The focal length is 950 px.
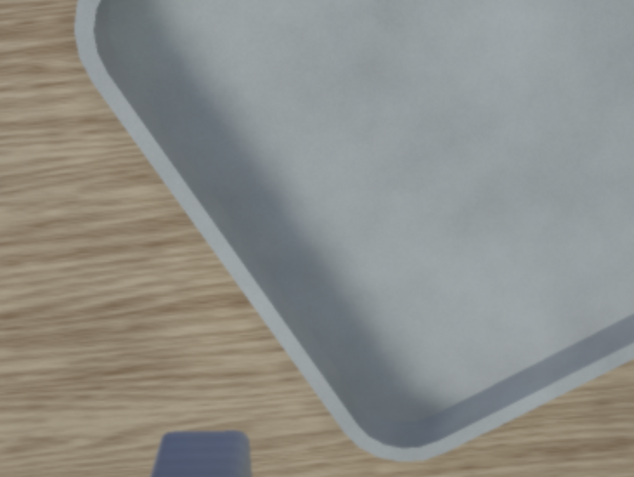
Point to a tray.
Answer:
(478, 118)

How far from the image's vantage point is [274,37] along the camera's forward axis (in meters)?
0.298

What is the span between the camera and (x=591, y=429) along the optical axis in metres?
0.349

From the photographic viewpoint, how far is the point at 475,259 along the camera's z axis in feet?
1.057

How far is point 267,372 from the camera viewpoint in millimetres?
345

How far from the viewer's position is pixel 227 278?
33.2 centimetres

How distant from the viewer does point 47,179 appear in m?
0.321

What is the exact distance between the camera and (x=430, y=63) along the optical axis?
0.980ft
